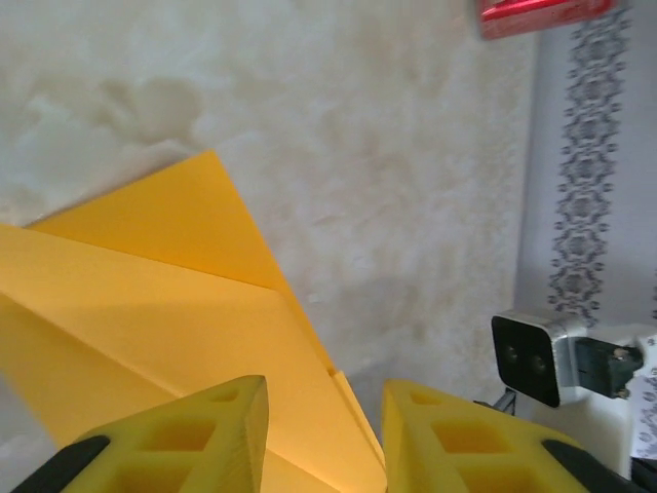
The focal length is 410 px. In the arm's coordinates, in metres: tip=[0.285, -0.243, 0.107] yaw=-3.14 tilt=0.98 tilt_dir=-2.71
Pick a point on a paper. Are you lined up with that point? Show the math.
Paper: at (155, 298)
Going straight down, the gripper lands at: (146, 334)
Error right in the picture: about 0.005 m
Error up in the picture: about 0.012 m
Picture right, in the arm's axes = (cos(yaw), sin(yaw)) = (cos(-3.14), sin(-3.14)) = (-1.000, -0.002)
Picture up, in the arm's axes = (-sin(yaw), cos(yaw)) = (0.002, -1.000)
Move = error right * picture right + error up * picture up = 0.005 * (-1.000, -0.002) + 0.012 * (0.002, -1.000) = (-0.005, -0.012) m
New position = tip + move = (0.285, -0.243) + (-0.005, -0.012) = (0.280, -0.255) m
Distance to move = sqrt((-0.005)^2 + (-0.012)^2) = 0.013 m
Lined up (within 0.02 m)? 0.013 < 0.02, so yes
